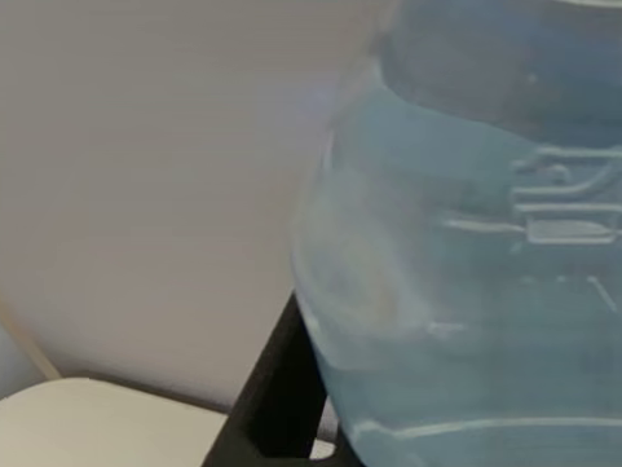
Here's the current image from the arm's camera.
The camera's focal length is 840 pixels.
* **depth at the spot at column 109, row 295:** 236 millimeters
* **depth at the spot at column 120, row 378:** 273 millimeters
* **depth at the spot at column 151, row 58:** 161 millimeters
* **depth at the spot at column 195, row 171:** 180 millimeters
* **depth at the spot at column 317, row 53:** 140 millimeters
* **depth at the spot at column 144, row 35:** 158 millimeters
